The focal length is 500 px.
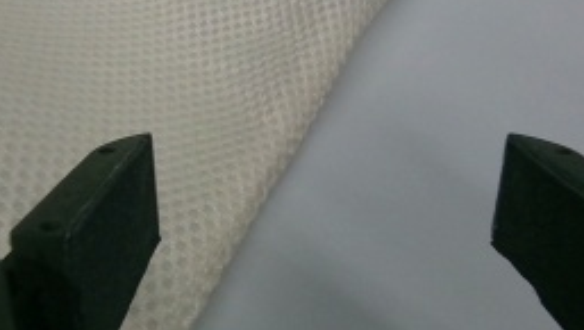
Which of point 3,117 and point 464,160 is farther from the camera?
point 464,160

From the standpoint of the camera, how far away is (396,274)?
141 millimetres

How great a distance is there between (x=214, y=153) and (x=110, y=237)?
0.231 feet

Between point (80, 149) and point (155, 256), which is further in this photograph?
point (80, 149)

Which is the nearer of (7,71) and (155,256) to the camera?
(155,256)

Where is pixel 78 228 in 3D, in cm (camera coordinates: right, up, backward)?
(-2.9, -0.8, -6.6)

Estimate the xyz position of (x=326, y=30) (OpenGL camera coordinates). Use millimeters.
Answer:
(12, 46, -168)

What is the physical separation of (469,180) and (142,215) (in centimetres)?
11.0

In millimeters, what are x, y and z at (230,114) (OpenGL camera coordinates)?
(-19, 16, -152)

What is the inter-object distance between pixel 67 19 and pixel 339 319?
126mm

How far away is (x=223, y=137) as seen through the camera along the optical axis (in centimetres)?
14.8

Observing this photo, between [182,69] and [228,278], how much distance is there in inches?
2.70

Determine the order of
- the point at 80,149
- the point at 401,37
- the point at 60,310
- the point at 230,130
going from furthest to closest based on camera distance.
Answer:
1. the point at 401,37
2. the point at 230,130
3. the point at 80,149
4. the point at 60,310

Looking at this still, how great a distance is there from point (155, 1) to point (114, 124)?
0.172 feet

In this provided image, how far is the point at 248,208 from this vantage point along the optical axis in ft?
0.450

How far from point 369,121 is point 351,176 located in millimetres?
22

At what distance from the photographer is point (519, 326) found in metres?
0.141

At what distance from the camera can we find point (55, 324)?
67 millimetres

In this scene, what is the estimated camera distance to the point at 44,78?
0.145 meters

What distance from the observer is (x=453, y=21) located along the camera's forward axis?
0.643 ft

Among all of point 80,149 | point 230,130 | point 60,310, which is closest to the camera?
point 60,310

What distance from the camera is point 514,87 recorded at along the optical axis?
0.607 ft

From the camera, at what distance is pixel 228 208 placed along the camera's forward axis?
0.135 metres
